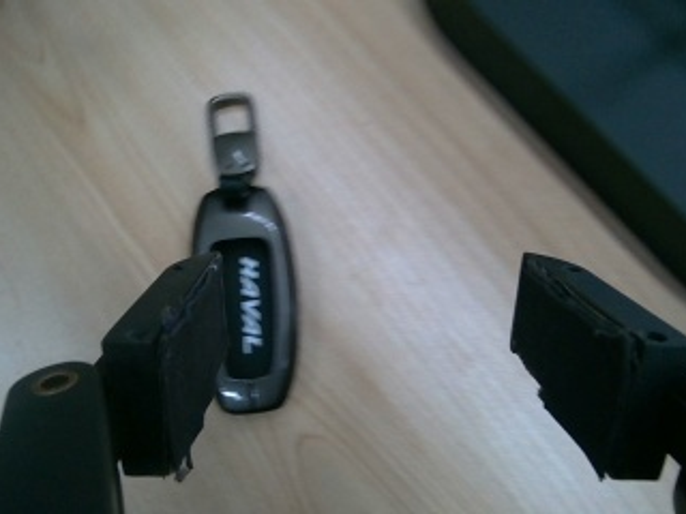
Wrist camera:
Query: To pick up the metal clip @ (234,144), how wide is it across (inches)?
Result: 0.7 inches
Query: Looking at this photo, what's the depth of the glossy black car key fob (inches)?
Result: 7.2 inches
